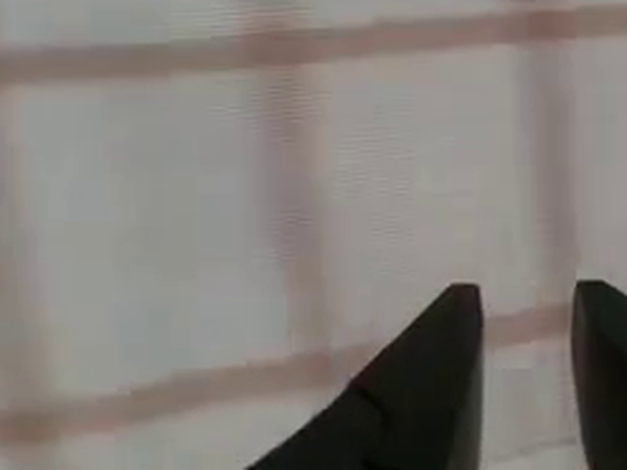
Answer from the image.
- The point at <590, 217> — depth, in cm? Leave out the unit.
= 17.5
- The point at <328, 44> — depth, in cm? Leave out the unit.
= 16.3
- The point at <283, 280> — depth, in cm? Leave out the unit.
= 16.7
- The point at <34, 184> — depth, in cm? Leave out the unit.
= 15.9
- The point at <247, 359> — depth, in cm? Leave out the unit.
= 16.8
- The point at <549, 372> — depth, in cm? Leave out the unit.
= 17.8
